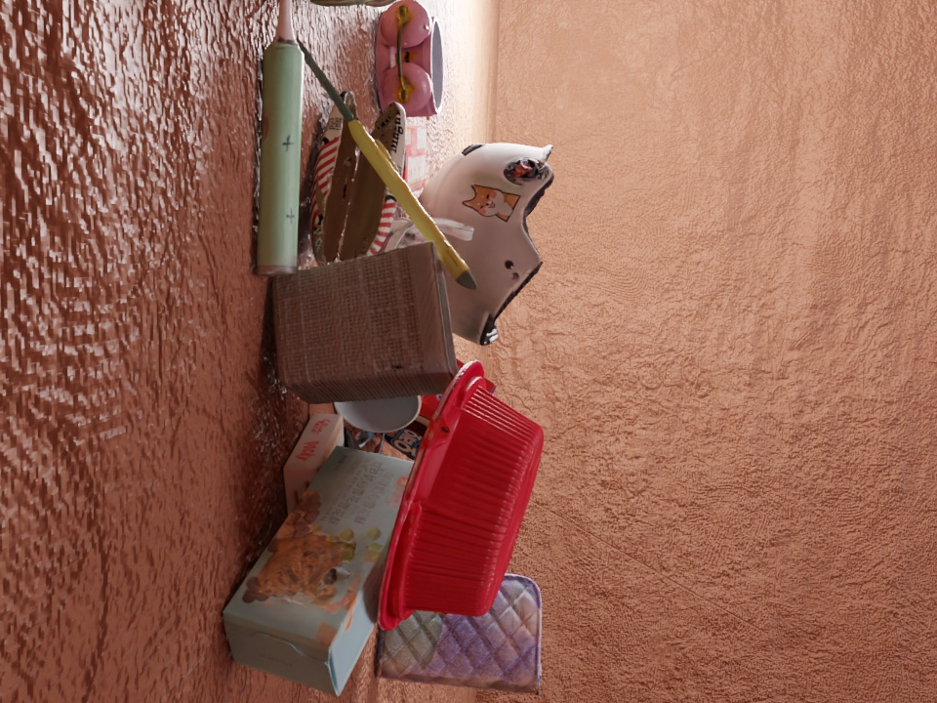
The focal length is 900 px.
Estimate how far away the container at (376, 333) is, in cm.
61.8
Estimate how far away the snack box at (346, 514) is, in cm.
60.0
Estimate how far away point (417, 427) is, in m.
0.881
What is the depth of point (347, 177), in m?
0.676
